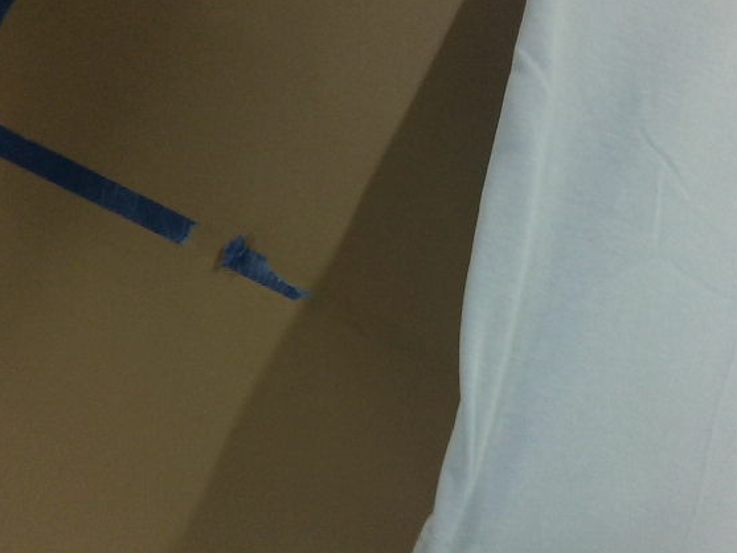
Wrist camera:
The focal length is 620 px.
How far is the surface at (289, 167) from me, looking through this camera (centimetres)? Looks like 23.5 centimetres.
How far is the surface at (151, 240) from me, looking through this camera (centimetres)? Looks like 22.8 centimetres.
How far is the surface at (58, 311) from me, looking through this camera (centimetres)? Looks like 22.4 centimetres.
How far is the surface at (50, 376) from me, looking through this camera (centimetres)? Looks like 22.5 centimetres.
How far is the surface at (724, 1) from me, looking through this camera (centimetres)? Looks like 25.8 centimetres.
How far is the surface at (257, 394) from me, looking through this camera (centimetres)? Looks like 23.7 centimetres.
